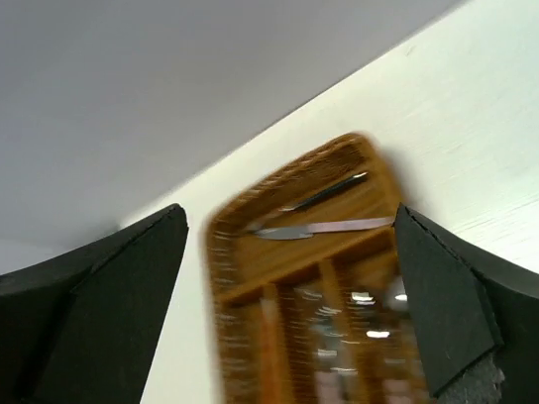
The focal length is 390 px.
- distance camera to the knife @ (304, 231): 51.8 centimeters.
